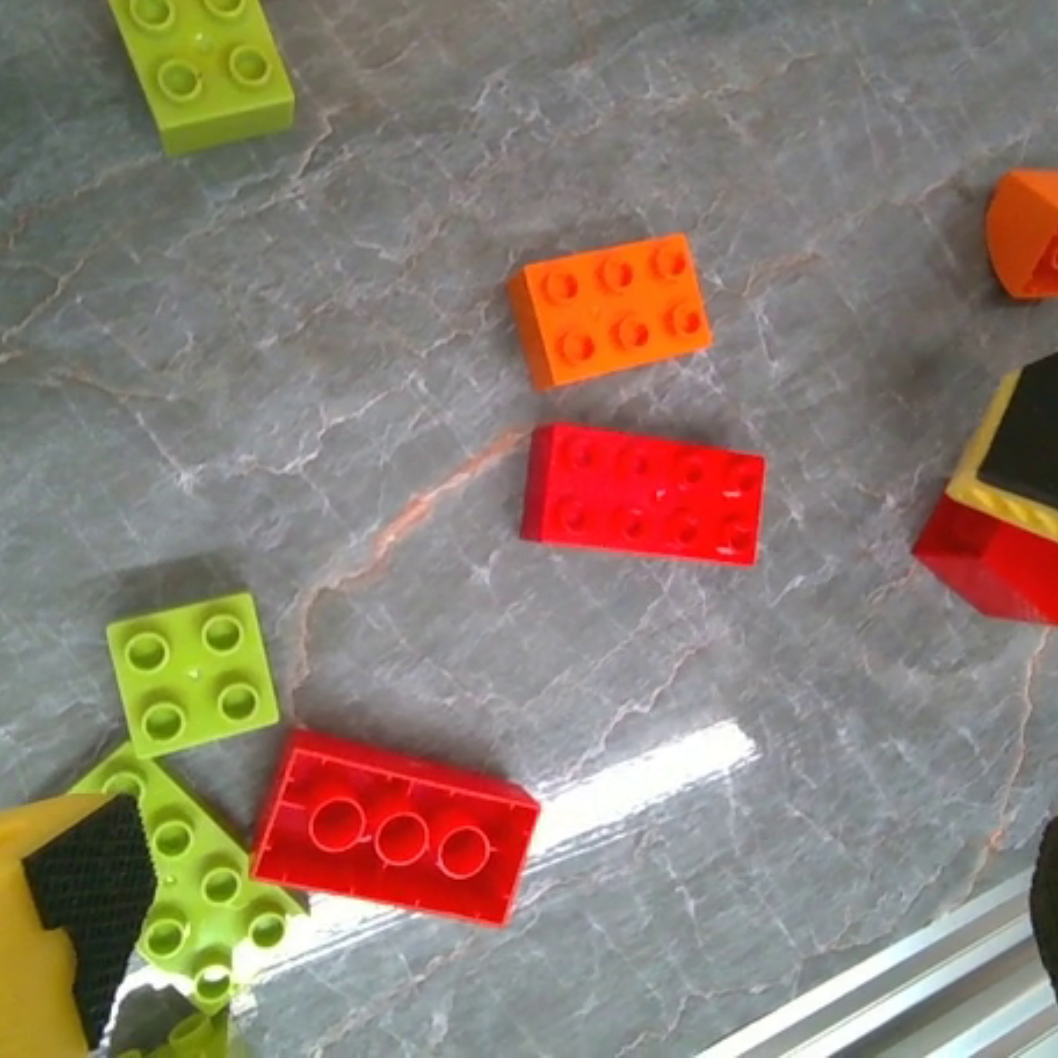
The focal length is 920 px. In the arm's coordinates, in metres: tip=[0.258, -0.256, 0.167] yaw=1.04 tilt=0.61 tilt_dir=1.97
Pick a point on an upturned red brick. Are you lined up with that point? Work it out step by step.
Upturned red brick: pixel (395, 822)
Where the gripper would land if it went straight down: (368, 653)
Gap right in the picture: about 0.003 m
Gap up in the picture: about -0.039 m
Picture right, in the arm's axes = (cos(yaw), sin(yaw)) = (cos(1.04), sin(1.04)) = (0.506, 0.862)
Picture up, in the arm's axes = (-sin(yaw), cos(yaw)) = (-0.862, 0.506)
Move = gap right * picture right + gap up * picture up = 0.003 * (0.506, 0.862) + (-0.039) * (-0.862, 0.506) = (0.035, -0.017) m
Goal = tip + move = (0.258, -0.256) + (0.035, -0.017) = (0.293, -0.273) m
Distance to move = sqrt(0.035^2 + (-0.017)^2) = 0.039 m
Lined up (within 0.02 m)? 0.039 >= 0.02, so no
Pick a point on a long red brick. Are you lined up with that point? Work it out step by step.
Long red brick: pixel (643, 495)
Where the gripper would land if it went straight down: (368, 653)
Gap right in the picture: about 0.070 m
Gap up in the picture: about 0.041 m
Picture right, in the arm's axes = (cos(yaw), sin(yaw)) = (cos(1.04), sin(1.04)) = (0.506, 0.862)
Picture up, in the arm's axes = (-sin(yaw), cos(yaw)) = (-0.862, 0.506)
Move = gap right * picture right + gap up * picture up = 0.070 * (0.506, 0.862) + 0.041 * (-0.862, 0.506) = (0.000, 0.081) m
Goal = tip + move = (0.258, -0.256) + (0.000, 0.081) = (0.258, -0.175) m
Distance to move = sqrt(0.000^2 + 0.081^2) = 0.081 m
Lined up (within 0.02 m)? 0.081 >= 0.02, so no
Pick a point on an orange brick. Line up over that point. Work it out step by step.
Orange brick: pixel (613, 307)
Where the gripper would land if it went straight down: (368, 653)
Gap right in the picture: about 0.061 m
Gap up in the picture: about 0.090 m
Picture right, in the arm's axes = (cos(yaw), sin(yaw)) = (cos(1.04), sin(1.04)) = (0.506, 0.862)
Picture up, in the arm's axes = (-sin(yaw), cos(yaw)) = (-0.862, 0.506)
Move = gap right * picture right + gap up * picture up = 0.061 * (0.506, 0.862) + 0.090 * (-0.862, 0.506) = (-0.047, 0.098) m
Goal = tip + move = (0.258, -0.256) + (-0.047, 0.098) = (0.211, -0.158) m
Distance to move = sqrt((-0.047)^2 + 0.098^2) = 0.109 m
Lined up before the move (within 0.02 m)? 0.109 >= 0.02, so no
